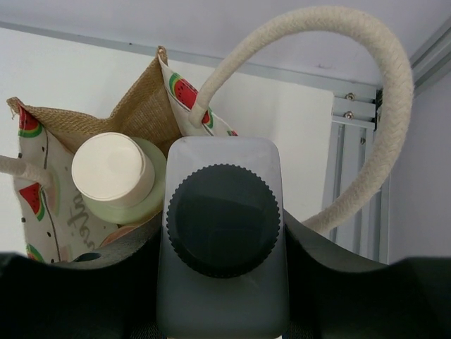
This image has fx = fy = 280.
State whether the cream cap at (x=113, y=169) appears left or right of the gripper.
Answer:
left
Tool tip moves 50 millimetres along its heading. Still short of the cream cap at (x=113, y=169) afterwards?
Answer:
Nope
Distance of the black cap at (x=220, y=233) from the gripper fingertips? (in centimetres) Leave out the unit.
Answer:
6.2
